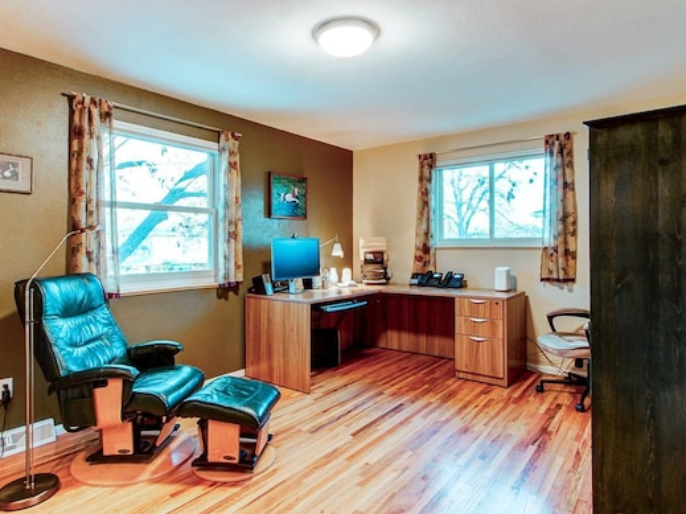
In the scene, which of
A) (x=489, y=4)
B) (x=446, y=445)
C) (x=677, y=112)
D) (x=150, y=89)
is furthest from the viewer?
(x=150, y=89)

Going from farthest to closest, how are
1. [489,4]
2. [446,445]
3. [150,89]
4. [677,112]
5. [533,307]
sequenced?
1. [533,307]
2. [150,89]
3. [446,445]
4. [489,4]
5. [677,112]

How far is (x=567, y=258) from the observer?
13.3 ft

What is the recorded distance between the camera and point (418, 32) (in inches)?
96.2

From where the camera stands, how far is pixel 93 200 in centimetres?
277

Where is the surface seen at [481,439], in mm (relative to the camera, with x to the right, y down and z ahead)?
(882, 1172, 2747)

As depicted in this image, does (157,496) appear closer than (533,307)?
Yes

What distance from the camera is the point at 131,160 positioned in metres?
3.16

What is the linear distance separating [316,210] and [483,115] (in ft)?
6.47

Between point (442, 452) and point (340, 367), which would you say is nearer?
point (442, 452)

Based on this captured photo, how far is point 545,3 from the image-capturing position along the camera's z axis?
2209 mm

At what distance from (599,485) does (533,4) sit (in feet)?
7.54

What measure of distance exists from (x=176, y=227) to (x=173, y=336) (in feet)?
2.98

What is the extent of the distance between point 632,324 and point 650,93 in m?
2.69

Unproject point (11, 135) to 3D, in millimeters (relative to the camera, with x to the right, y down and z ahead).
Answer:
(-2039, -748, 2450)

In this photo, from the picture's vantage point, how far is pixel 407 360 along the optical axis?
4.63 meters

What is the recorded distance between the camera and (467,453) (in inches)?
100

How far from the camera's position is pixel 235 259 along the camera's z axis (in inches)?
148

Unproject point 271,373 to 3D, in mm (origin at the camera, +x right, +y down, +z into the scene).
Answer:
(-652, 1054, 3745)

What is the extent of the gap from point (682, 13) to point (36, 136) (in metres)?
3.78

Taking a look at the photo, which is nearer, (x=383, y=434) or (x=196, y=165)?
(x=383, y=434)

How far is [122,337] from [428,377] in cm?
271

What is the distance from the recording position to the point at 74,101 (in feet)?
8.94
